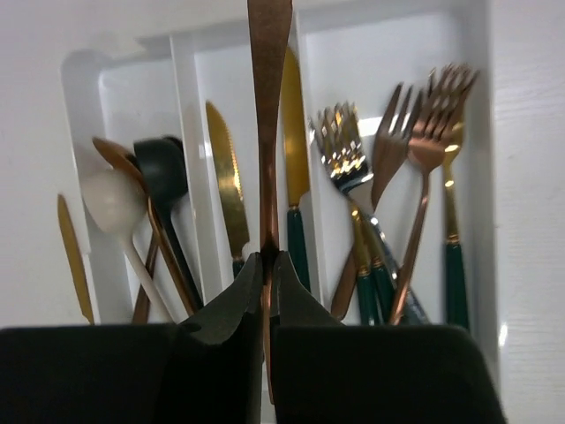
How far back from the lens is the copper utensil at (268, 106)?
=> 128 mm
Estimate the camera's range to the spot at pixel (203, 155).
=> 251 mm
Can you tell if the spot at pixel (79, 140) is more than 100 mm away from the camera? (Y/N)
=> Y
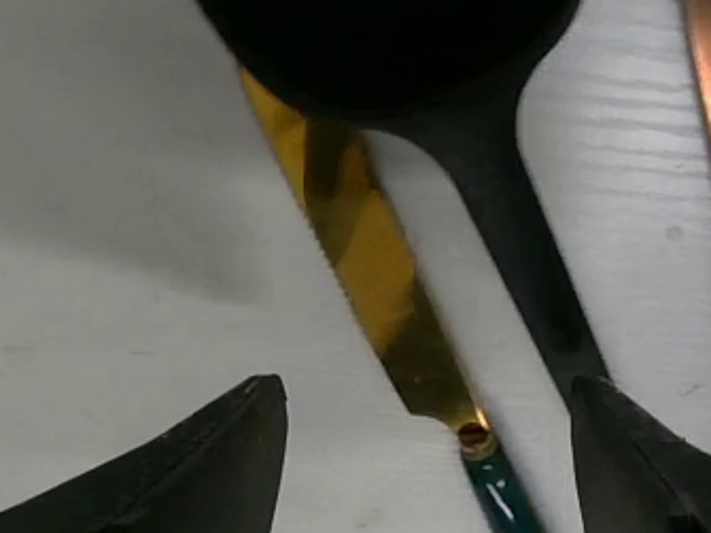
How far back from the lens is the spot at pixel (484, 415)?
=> 180 mm
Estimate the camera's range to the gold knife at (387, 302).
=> 161 mm
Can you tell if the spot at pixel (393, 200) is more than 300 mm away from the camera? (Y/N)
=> N
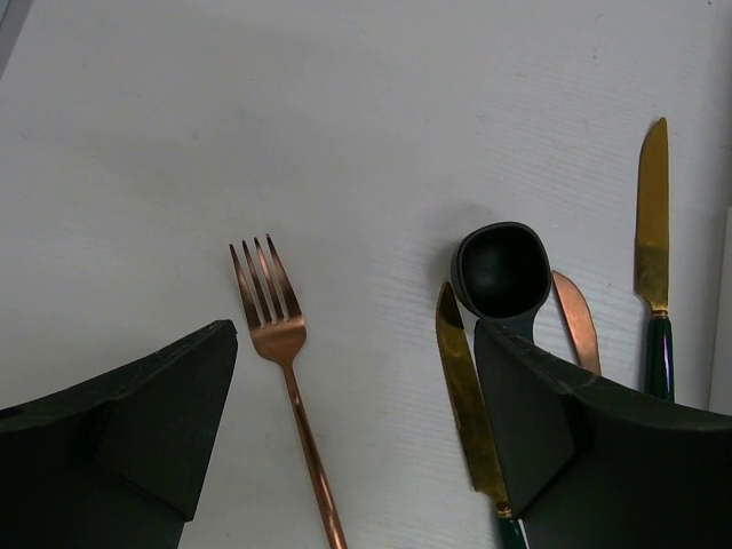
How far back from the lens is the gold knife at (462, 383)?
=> 226 mm
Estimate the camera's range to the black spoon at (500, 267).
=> 223 mm
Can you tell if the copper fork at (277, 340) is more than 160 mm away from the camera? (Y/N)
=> Y
